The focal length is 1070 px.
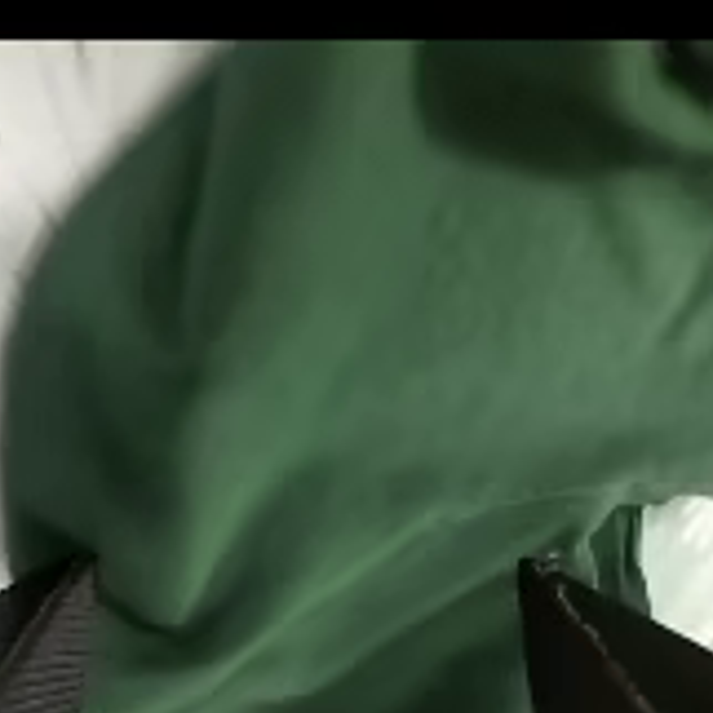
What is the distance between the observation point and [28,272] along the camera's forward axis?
5.74 inches

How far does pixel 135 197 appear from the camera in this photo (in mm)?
154

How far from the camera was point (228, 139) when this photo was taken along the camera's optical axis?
16.0cm

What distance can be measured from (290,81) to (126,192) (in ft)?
0.099

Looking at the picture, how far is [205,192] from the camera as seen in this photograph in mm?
161

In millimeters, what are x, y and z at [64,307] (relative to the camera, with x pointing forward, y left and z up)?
(153, 42, 7)

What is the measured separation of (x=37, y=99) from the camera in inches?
5.35

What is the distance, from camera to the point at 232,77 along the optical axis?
15.5cm

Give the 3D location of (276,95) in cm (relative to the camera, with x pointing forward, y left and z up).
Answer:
(16.1, 1.2, 3.9)

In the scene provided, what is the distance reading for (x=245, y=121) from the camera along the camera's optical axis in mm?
160

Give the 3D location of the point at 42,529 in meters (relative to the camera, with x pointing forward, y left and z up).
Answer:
(0.168, 0.050, -0.028)

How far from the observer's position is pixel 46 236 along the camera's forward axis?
145mm

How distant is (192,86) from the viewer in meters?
0.152
